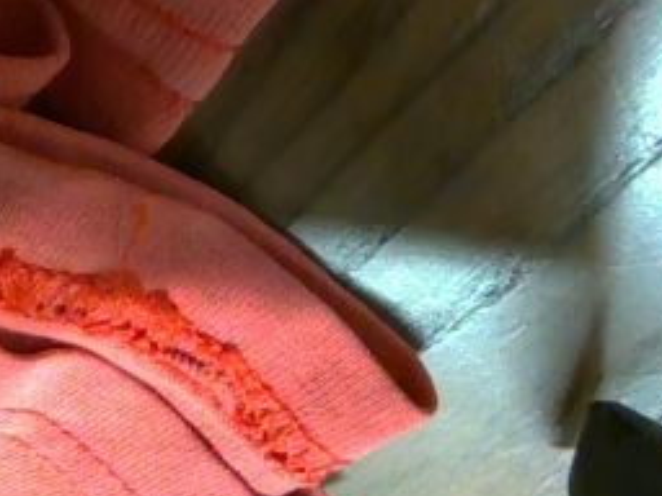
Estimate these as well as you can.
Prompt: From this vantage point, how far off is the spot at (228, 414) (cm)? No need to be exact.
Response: approximately 9 centimeters

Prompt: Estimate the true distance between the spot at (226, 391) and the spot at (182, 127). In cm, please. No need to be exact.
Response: approximately 3 centimeters

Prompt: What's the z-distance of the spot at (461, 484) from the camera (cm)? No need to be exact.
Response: approximately 11 centimeters

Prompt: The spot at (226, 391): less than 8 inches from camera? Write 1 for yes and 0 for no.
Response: 1

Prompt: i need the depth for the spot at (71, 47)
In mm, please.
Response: approximately 65 millimeters

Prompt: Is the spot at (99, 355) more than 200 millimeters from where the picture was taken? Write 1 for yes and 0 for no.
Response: 0

